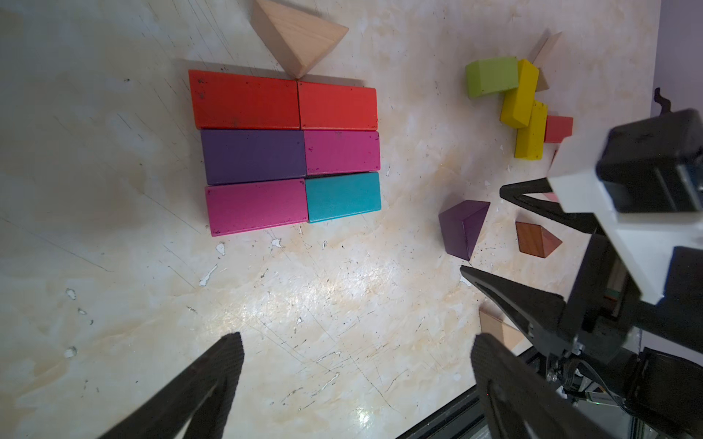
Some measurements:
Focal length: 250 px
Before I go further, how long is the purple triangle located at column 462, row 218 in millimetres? Approx. 54 mm.
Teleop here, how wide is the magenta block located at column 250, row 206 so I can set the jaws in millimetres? Approx. 28 mm.
